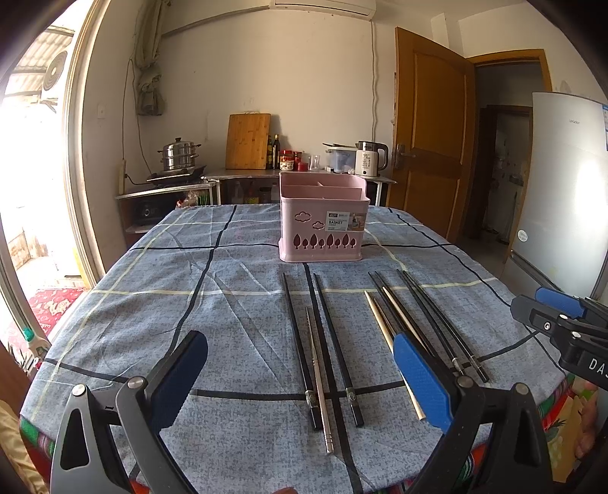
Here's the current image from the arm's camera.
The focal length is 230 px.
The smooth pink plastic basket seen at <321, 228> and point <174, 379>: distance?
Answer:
~33.6 centimetres.
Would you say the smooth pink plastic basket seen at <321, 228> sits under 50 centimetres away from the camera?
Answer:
Yes.
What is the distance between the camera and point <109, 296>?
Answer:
~27.2 centimetres.
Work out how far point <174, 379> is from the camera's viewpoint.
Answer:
~6.9 centimetres.
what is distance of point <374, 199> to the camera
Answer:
~151.1 centimetres.
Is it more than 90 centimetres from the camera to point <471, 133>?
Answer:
Yes.
